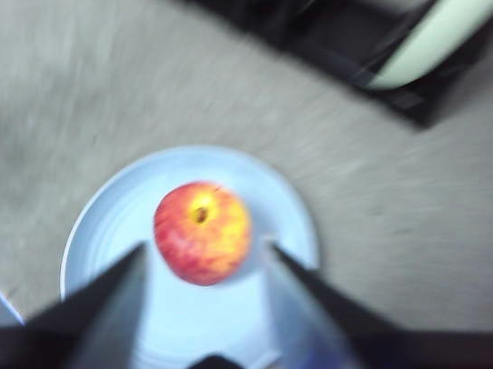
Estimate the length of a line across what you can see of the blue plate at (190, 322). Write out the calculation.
True size ≈ 20.9 cm
Edge pixels: (122, 170), (269, 364)
Size in the image = √((269 − 122)² + (364 − 170)²) = 243 px
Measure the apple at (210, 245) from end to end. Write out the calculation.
True size ≈ 7.4 cm
Edge pixels: (181, 187), (226, 277)
Size in the image = √((226 − 181)² + (277 − 187)²) = 101 px
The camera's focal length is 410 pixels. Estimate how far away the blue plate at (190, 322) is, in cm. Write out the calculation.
Depth = focal length × true size ÷ size in the image = 410 × 20.9 ÷ 243 = 35.3 cm
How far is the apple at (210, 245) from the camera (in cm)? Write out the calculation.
Depth = focal length × true size ÷ size in the image = 410 × 7.4 ÷ 101 = 30.0 cm
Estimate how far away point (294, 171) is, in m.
0.381
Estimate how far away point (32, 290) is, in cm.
35.5
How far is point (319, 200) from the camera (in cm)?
36.3
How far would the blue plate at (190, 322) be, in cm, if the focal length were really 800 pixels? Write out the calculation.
Depth = focal length × true size ÷ size in the image = 800 × 20.9 ÷ 243 = 68.8 cm
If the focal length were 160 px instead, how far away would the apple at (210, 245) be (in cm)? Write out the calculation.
Depth = focal length × true size ÷ size in the image = 160 × 7.4 ÷ 101 = 11.7 cm
